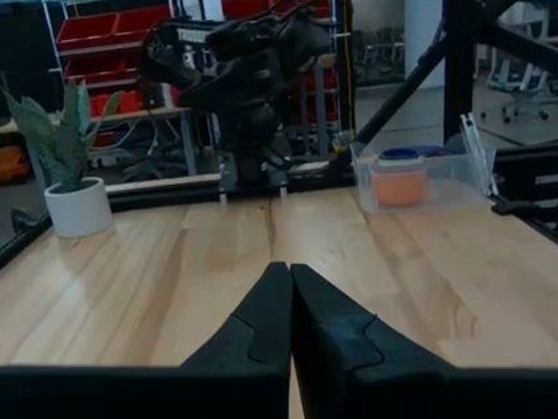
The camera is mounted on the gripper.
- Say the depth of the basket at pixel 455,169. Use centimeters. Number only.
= 65.7
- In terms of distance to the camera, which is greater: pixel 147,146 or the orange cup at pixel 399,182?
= pixel 147,146
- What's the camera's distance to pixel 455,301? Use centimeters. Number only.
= 42.8
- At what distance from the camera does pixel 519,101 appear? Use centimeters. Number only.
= 486.4
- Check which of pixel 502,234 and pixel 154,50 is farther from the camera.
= pixel 154,50
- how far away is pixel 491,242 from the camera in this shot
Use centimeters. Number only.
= 53.6
